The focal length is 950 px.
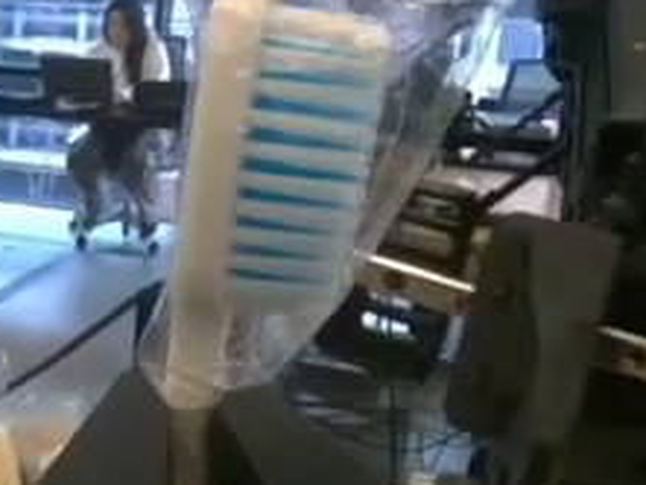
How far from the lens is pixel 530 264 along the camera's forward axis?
23.6cm

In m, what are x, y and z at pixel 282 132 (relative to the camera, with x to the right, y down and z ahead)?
(-0.004, -0.009, 0.082)

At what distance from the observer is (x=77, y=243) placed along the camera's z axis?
4.562m

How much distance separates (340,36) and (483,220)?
19.3 cm

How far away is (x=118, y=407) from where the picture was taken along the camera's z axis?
0.091 meters

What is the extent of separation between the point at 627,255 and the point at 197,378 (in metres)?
0.186

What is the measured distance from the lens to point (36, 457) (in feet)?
0.941

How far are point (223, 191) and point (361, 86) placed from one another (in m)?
0.015

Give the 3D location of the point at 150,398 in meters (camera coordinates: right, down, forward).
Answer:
(-0.017, 0.016, 0.094)

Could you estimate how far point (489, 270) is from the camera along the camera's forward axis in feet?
0.821

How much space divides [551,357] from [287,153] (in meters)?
0.147

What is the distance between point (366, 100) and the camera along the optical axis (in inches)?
3.22

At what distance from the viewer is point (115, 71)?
375.4 cm

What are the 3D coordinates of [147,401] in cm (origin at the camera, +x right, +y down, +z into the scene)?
(-1.7, 1.6, 9.3)

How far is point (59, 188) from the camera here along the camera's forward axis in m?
4.545

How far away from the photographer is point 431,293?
0.886ft
